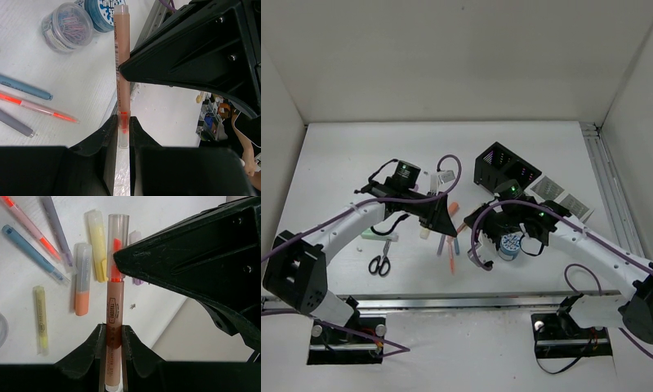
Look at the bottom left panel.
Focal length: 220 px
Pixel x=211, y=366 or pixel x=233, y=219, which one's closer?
pixel x=211, y=366

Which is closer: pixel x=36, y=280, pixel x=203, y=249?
pixel x=203, y=249

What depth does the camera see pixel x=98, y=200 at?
0.308 m

